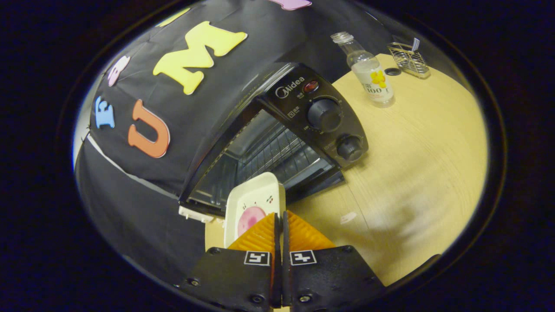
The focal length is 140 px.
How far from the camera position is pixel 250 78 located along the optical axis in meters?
0.411

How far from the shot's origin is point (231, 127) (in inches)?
5.46

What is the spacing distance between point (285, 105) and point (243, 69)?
0.414 m

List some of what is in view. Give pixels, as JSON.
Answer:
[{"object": "wire basket", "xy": [408, 58]}, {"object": "clear bottle", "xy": [368, 73]}, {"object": "oven", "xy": [282, 130]}, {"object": "pink food", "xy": [249, 219]}, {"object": "wooden table", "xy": [412, 151]}]

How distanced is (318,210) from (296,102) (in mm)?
207

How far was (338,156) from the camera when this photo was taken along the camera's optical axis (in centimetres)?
18.6

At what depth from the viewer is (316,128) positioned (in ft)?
0.470

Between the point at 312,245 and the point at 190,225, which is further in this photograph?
the point at 190,225

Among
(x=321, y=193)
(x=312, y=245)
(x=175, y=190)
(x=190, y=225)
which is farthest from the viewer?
(x=175, y=190)

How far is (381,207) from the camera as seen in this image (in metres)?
0.150

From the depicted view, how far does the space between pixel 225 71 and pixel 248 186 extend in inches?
17.83

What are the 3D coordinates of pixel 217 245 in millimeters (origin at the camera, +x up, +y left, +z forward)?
(-403, 251, 430)

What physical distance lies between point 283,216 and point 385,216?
0.490 ft

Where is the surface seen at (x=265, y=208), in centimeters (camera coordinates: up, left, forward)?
(-7.3, 1.7, 16.9)

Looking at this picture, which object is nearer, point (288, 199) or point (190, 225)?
point (288, 199)

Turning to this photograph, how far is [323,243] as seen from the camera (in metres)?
0.082

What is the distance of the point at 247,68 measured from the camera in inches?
15.08

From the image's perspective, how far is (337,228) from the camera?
0.186 meters
